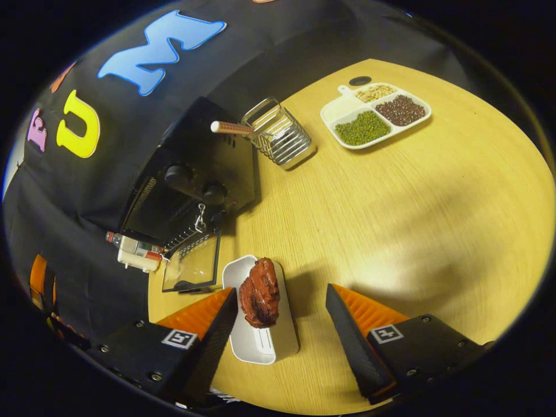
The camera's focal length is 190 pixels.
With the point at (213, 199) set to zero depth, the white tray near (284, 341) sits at -12 cm.
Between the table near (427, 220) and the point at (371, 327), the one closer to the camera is the point at (371, 327).
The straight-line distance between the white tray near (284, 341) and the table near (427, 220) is 20 cm.
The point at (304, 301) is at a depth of 18 cm.
